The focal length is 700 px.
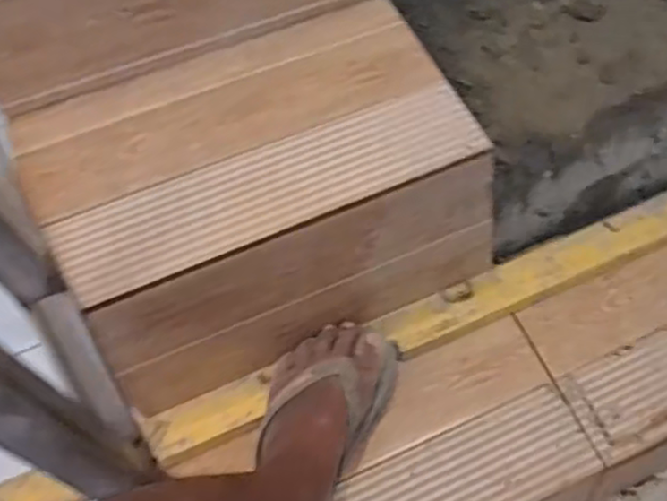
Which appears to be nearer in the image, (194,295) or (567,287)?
(194,295)

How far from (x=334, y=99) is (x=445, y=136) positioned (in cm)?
12.2

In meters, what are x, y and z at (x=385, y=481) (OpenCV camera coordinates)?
(0.053, 0.228, 0.682)

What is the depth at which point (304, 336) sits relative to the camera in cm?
74.4

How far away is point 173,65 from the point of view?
754 mm

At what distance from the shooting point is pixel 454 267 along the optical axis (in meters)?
0.735

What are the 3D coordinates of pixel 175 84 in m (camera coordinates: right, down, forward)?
(-0.161, -0.173, 0.769)

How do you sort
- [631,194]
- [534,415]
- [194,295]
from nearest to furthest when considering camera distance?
[194,295] → [534,415] → [631,194]

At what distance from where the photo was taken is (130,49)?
2.397 feet

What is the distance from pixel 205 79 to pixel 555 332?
46.4cm

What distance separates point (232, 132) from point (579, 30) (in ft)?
1.282

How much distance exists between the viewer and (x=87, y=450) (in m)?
0.467

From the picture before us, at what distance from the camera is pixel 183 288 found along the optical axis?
61.7 centimetres

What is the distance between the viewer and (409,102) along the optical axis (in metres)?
0.665

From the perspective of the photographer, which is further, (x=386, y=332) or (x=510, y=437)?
(x=386, y=332)

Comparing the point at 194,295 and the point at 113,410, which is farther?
the point at 194,295

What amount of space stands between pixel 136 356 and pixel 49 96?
0.281 m

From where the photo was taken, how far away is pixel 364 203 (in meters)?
0.616

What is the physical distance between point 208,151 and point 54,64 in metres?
0.189

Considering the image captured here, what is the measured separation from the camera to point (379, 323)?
76.2cm

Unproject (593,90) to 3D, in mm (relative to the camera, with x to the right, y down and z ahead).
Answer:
(270, -165, 696)

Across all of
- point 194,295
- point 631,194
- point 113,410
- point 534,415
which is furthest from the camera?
point 631,194

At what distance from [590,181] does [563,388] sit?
9.00 inches
